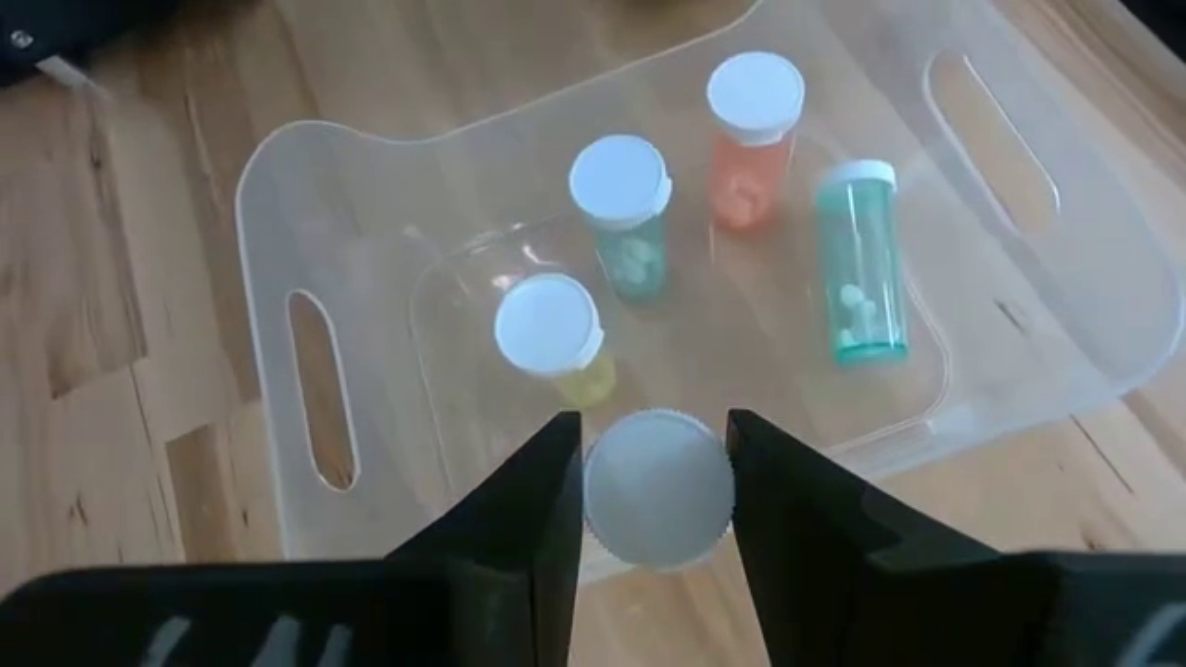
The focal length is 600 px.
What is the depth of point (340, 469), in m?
0.209
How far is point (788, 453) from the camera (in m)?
0.086
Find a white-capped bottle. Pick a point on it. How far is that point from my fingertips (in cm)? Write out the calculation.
Where the fingertips would meet: at (664, 434), depth ≈ 10.9 cm
White-capped bottle: at (653, 486), depth ≈ 9.1 cm
Forward = object depth − fingertip depth = 9.1 − 10.9 = -1.8 cm
Right of the fingertips ≈ -0.3 cm
Down from the fingertips ≈ 0.5 cm
Total distance = √(forward² + right² + down²) = √((-1.8)² + (-0.3)² + 0.5²) = 1.9 cm
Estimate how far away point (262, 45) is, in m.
0.272
